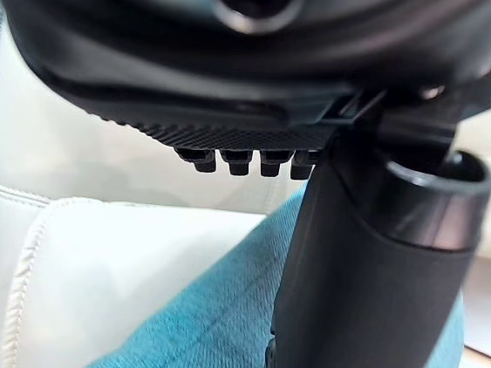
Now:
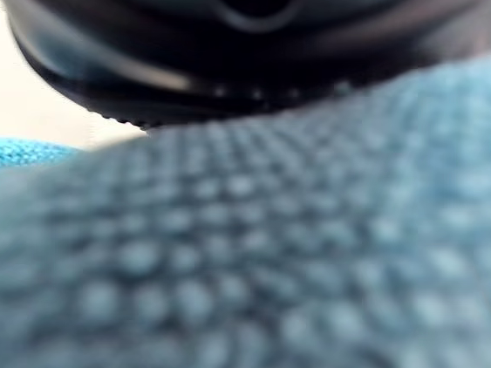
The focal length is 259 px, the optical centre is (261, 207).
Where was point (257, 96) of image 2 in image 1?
moved
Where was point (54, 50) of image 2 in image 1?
moved
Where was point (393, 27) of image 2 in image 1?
moved
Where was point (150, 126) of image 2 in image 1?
on the gripper
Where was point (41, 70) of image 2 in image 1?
on the gripper
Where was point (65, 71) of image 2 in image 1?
on the gripper
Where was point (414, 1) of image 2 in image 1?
moved
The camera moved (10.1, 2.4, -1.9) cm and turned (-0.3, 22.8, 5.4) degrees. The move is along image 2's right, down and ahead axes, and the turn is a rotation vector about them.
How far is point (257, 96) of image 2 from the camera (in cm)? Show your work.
Match in image 1: it moved, so can't triangulate
Depth ≈ 4.7 cm
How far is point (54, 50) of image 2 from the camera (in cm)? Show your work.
Match in image 1: it moved, so can't triangulate
Depth ≈ 4.3 cm
